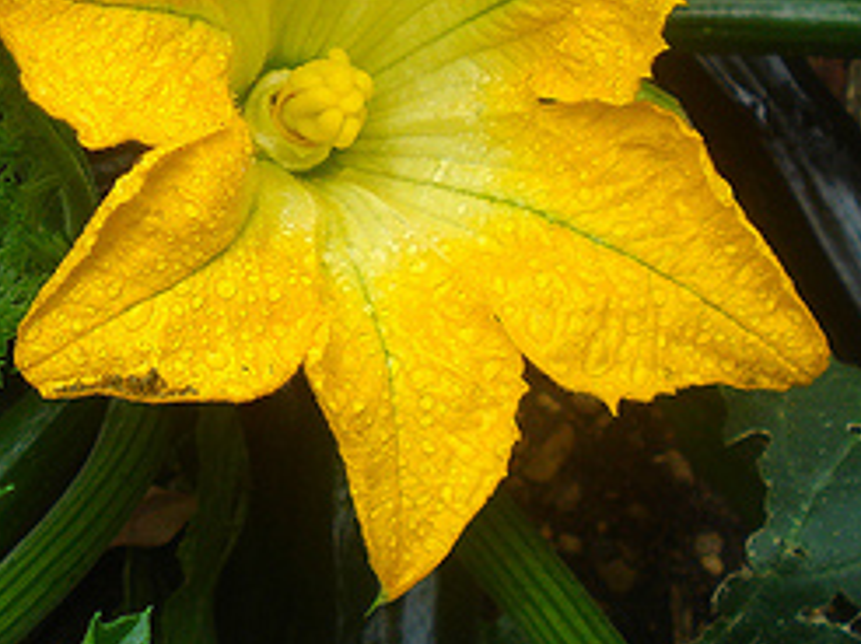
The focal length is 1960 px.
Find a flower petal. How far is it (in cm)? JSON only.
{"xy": [607, 250], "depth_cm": 36.6}
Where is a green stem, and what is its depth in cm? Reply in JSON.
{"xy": [29, 572], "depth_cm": 42.3}
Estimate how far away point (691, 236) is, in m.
0.36
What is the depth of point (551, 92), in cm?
38.1
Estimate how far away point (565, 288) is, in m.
0.37
